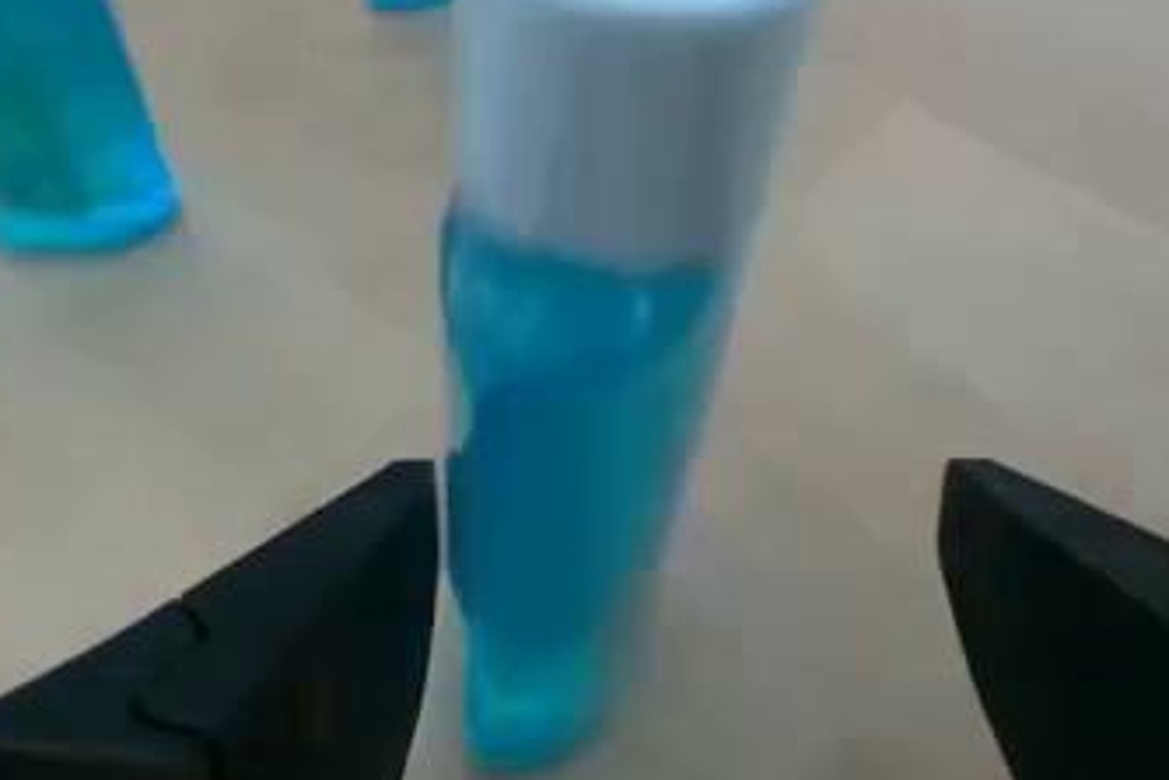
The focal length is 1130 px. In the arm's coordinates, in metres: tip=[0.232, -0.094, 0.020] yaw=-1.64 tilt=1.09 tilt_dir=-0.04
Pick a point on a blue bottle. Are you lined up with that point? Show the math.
Blue bottle: at (596, 306)
Where the gripper would land if lowered straight down: (688, 501)
Gap right in the picture ≈ -0.008 m
Gap up in the picture ≈ -0.006 m (as if seen from straight overhead; perspective puts the point's pixel above the landing spot)
Picture right, in the arm's axes = (cos(yaw), sin(yaw)) = (cos(-1.64), sin(-1.64)) = (-0.069, -0.998)
Picture up, in the arm's axes = (-sin(yaw), cos(yaw)) = (0.998, -0.069)
Move = gap right × picture right + gap up × picture up = -0.008 × (-0.069, -0.998) + (-0.006) × (0.998, -0.069) = (-0.005, 0.008) m
Target = tip + move = (0.232, -0.094) + (-0.005, 0.008) = (0.227, -0.086) m
Length of the move = √((-0.005)² + 0.008²) = 0.009 m
Lined up (within 0.02 m)? 0.009 < 0.02, so yes
